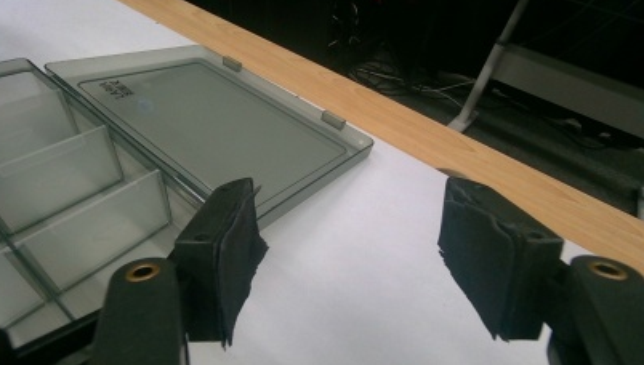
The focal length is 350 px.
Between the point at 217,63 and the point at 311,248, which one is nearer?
the point at 311,248

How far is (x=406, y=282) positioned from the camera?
0.198m

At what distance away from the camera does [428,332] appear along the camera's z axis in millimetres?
179

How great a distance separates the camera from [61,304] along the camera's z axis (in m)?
0.157

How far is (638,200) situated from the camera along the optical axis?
1401 millimetres

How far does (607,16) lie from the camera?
1.192 metres

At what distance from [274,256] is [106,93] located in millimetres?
172

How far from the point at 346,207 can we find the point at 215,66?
0.637 ft

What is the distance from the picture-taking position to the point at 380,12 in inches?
68.29

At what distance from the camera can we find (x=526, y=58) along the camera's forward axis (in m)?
1.335

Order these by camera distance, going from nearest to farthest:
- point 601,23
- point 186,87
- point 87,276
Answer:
point 87,276 < point 186,87 < point 601,23

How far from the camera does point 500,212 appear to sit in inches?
3.00

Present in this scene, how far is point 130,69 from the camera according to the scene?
0.916 feet

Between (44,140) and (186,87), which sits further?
(186,87)

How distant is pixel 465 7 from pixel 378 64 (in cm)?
57.5

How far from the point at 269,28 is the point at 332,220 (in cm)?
139.6

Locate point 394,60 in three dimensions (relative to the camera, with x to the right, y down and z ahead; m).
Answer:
(0.375, -0.631, 1.790)

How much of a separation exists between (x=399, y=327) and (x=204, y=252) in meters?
0.142

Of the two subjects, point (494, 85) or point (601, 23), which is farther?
point (494, 85)

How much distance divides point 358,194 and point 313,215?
3.8 cm

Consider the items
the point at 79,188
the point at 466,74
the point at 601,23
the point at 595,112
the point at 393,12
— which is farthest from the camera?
the point at 466,74

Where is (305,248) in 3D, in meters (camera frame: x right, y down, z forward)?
(-0.010, 0.039, 0.203)

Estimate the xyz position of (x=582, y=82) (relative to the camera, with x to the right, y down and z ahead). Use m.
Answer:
(0.964, -0.371, 1.289)
